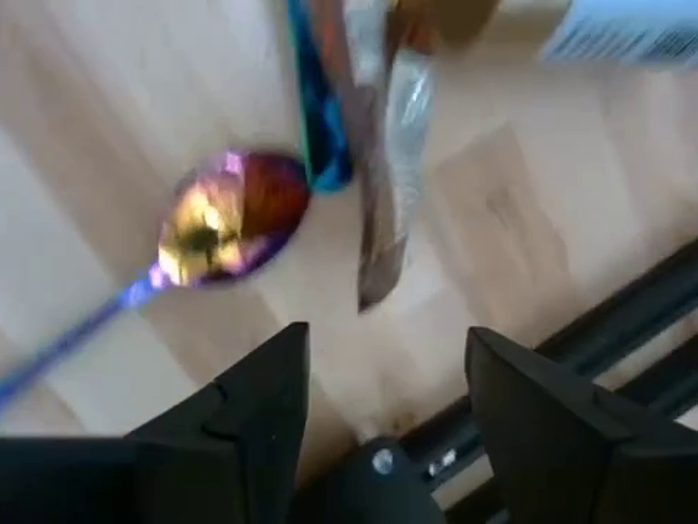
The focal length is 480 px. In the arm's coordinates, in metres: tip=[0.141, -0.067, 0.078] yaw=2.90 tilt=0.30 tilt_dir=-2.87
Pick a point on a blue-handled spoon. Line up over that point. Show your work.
Blue-handled spoon: at (237, 219)
Spot straight below the gripper: (311, 261)
Gap right in the image ~ -0.031 m
Gap up in the image ~ 0.020 m
Image right, in the arm's axes = (cos(yaw), sin(yaw)) = (cos(2.90), sin(2.90)) = (-0.971, 0.239)
Image up, in the arm's axes = (-sin(yaw), cos(yaw)) = (-0.239, -0.971)
Move = gap right * image right + gap up * image up = -0.031 * (-0.971, 0.239) + 0.020 * (-0.239, -0.971) = (0.025, -0.027) m
Target = tip + move = (0.141, -0.067) + (0.025, -0.027) = (0.166, -0.094) m
Distance to move = sqrt(0.025**2 + (-0.027)**2) = 0.037 m
Already lined up (within 0.02 m)? 0.037 >= 0.02, so no
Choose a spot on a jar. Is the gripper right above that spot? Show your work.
Jar: at (650, 22)
Spot straight below the gripper: (311, 261)
Gap right in the image ~ 0.106 m
Gap up in the image ~ 0.088 m
Image right, in the arm's axes = (cos(yaw), sin(yaw)) = (cos(2.90), sin(2.90)) = (-0.971, 0.239)
Image up, in the arm's axes = (-sin(yaw), cos(yaw)) = (-0.239, -0.971)
Move = gap right * image right + gap up * image up = 0.106 * (-0.971, 0.239) + 0.088 * (-0.239, -0.971) = (-0.124, -0.060) m
Target = tip + move = (0.141, -0.067) + (-0.124, -0.060) = (0.017, -0.127) m
Distance to move = sqrt((-0.124)**2 + (-0.060)**2) = 0.138 m
Lined up (within 0.02 m)? 0.138 >= 0.02, so no
